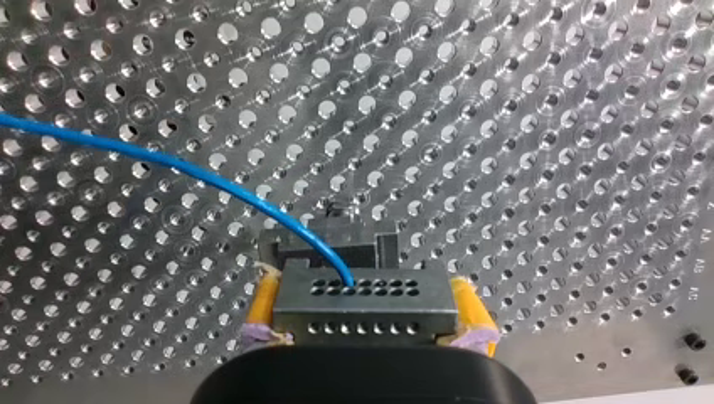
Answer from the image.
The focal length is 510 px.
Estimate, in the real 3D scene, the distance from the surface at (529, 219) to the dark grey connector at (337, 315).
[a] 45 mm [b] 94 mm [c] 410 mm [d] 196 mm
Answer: d
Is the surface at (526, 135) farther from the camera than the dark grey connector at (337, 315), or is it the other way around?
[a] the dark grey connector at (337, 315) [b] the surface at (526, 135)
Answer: b
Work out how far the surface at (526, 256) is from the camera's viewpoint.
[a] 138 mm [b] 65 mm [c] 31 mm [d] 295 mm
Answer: d
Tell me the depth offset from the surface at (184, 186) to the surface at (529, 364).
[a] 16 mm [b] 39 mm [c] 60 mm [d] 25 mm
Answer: c
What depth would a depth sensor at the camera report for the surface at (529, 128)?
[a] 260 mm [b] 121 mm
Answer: a
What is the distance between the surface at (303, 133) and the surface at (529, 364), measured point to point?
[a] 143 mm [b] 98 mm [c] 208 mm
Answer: c
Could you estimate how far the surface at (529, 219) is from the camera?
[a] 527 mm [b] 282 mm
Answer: b
